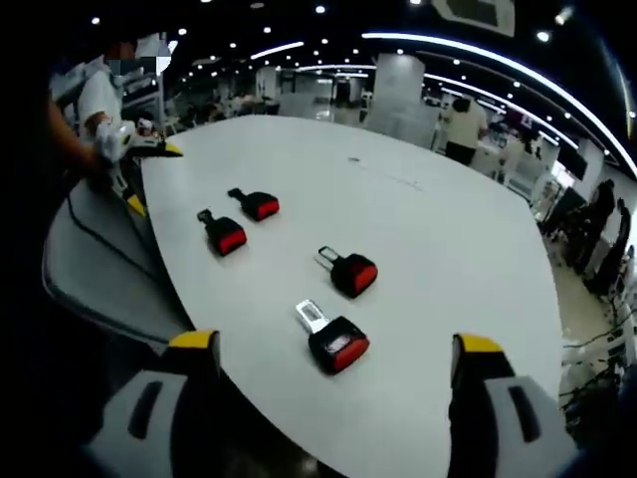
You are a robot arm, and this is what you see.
What's the distance to point (344, 359) from the camera position?
18.2 cm

How far back is point (262, 296) relative to point (339, 346), as seen by the camera?
6.5 cm

Point (303, 295): less than 50 cm from camera? Yes or no?
Yes

Does the gap between the lens and point (178, 94) exceed 750 cm? Yes or no?
No

